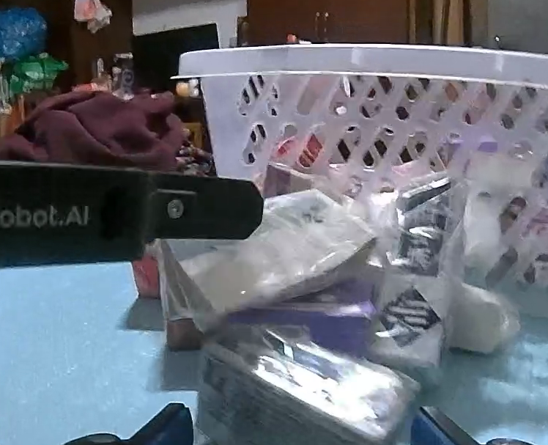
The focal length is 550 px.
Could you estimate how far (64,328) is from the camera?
0.862 feet

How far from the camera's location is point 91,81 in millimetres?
3138

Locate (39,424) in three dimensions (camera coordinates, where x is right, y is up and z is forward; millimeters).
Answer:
(-91, -74, 185)

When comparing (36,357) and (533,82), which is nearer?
(533,82)

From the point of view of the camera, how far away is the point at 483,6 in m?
2.384

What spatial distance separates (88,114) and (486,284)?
986mm

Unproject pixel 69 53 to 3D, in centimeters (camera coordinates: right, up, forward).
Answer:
(-122.2, 103.3, 302.9)

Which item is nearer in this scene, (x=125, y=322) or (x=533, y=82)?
(x=533, y=82)

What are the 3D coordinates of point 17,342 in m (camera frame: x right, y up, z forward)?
(-0.129, -0.057, 0.248)

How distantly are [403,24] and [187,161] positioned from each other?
1493 millimetres

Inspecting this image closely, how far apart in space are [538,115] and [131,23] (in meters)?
3.530

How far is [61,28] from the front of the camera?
3017 millimetres

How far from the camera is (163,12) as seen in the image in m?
3.234

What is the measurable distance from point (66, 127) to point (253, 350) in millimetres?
1024

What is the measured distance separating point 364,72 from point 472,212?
8.1 cm

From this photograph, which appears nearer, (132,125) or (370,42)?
(132,125)

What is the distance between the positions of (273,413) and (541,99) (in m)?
0.173

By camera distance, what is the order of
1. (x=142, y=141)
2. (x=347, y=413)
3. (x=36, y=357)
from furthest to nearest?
(x=142, y=141)
(x=36, y=357)
(x=347, y=413)

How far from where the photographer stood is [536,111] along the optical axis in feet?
0.703

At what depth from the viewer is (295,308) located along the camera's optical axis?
0.485ft

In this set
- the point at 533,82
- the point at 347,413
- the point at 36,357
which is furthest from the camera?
the point at 36,357

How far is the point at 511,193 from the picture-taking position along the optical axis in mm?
234

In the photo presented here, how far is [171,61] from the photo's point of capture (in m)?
3.048
